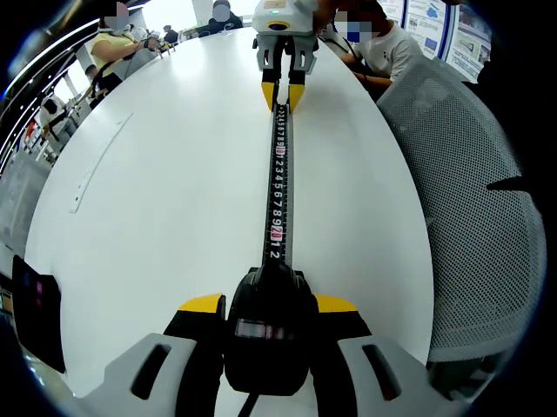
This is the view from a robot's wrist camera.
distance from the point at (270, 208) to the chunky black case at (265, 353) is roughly 0.14 m
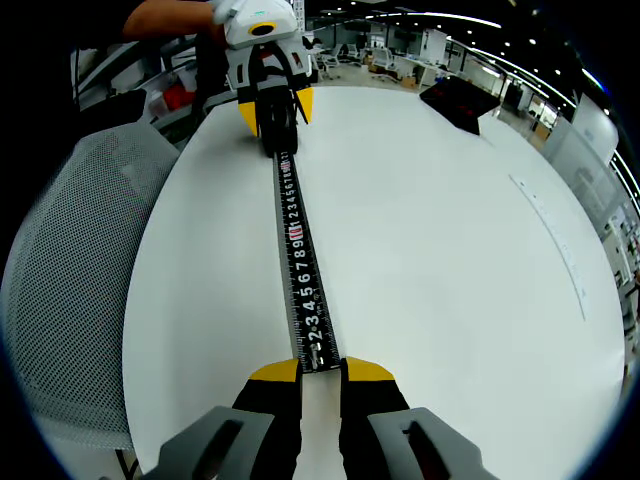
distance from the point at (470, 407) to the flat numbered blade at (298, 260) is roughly 0.18 m
